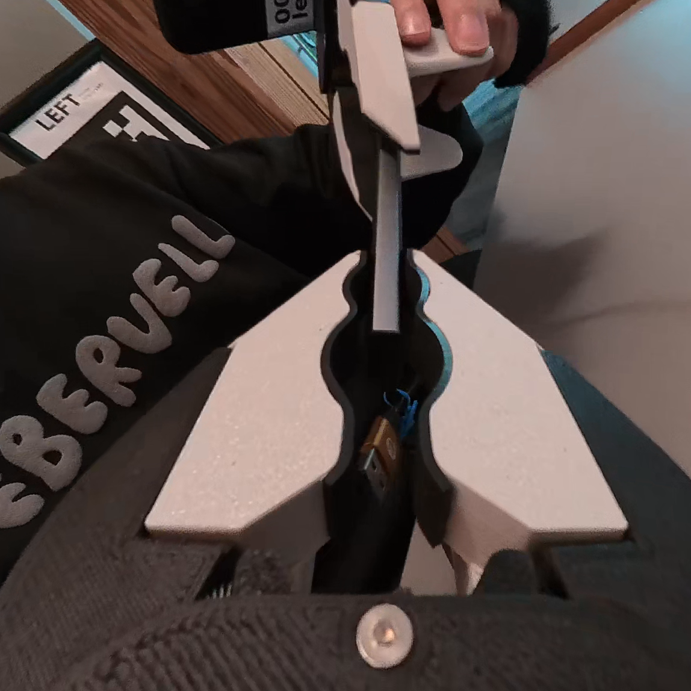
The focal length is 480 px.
Question: depth from camera for the spot at pixel 136,230
Give it in inches. Tell me briefly.
Answer: The depth is 16.3 in.

Question: depth from camera for the spot at pixel 549,90
Give it in inches. Tell me briefly.
Answer: The depth is 22.6 in.

Question: depth from camera for the spot at pixel 433,147
Give it in inches. Tell me briefly.
Answer: The depth is 8.9 in.

Question: depth from camera for the spot at pixel 406,445
Give it in inches. Tell me briefly.
Answer: The depth is 14.1 in.

